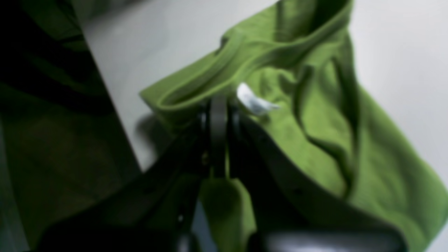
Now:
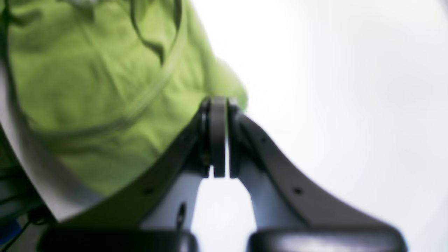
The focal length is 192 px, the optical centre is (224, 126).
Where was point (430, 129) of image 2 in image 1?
out of view
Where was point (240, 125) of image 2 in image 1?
on the gripper
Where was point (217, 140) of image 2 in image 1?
moved
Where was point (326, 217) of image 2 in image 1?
on the gripper
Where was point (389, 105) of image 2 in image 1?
out of view
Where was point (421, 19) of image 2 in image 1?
out of view
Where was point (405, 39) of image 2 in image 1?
out of view
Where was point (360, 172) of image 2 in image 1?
out of view
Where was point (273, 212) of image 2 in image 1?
on the gripper
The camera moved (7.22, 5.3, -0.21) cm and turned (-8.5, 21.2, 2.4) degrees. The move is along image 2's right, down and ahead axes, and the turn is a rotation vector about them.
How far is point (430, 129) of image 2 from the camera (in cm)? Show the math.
Match in image 1: out of view, so can't triangulate
Depth ≈ 26.6 cm
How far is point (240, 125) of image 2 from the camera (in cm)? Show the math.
Match in image 1: it moves with the camera, so can't triangulate
Depth ≈ 9.4 cm
